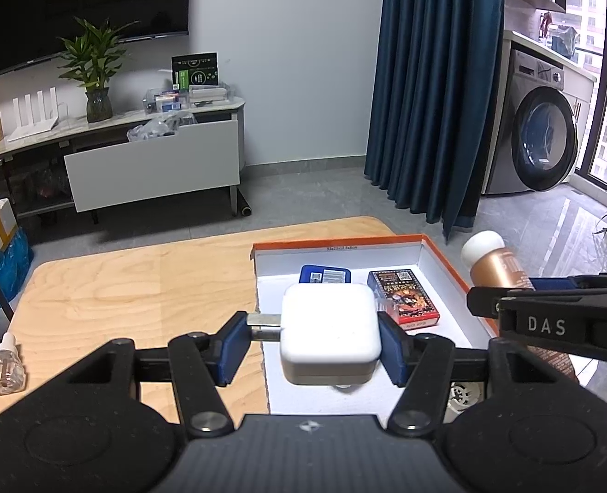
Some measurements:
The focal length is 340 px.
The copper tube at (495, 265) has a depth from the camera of 19.0 centimetres.
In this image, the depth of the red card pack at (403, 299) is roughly 37.0 centimetres.
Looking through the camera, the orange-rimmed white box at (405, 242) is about 43.7 centimetres away.
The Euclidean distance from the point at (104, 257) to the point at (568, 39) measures 302.4 centimetres.
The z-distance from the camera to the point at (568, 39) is 163.4 centimetres.
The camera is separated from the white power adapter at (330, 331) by 13.0 centimetres.
